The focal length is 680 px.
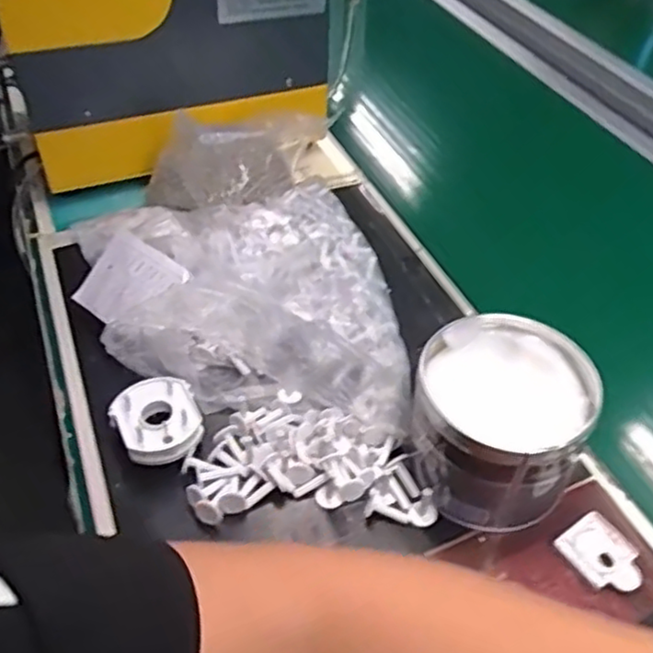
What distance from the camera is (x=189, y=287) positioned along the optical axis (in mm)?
595

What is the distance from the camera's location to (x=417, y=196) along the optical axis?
194.7 centimetres

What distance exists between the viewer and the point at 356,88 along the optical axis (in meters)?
1.71

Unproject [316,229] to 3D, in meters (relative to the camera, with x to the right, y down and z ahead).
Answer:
(-0.010, -0.100, 0.699)

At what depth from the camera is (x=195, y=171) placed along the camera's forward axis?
705mm

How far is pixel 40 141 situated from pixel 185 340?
0.33 metres

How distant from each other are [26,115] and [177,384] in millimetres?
577

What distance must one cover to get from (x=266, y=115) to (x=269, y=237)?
164 mm

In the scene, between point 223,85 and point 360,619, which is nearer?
point 360,619

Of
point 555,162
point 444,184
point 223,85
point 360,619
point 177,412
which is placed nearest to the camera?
point 360,619

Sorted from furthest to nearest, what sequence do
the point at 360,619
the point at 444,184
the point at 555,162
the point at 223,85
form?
the point at 444,184, the point at 555,162, the point at 223,85, the point at 360,619

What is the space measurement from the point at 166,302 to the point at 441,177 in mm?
1514

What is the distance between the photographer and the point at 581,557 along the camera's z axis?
49.0 cm

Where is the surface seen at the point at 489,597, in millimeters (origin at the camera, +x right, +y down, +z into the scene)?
(72, 119, 304)

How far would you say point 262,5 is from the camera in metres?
0.72

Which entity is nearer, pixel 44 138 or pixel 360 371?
pixel 360 371

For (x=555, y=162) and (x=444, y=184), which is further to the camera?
(x=444, y=184)

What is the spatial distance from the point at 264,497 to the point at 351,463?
0.234 ft

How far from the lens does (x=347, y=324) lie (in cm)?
63.0

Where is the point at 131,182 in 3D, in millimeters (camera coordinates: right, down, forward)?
(-222, -165, 791)

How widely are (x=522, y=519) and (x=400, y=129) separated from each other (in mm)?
1442

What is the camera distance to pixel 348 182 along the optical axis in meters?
0.82

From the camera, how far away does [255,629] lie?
0.27m
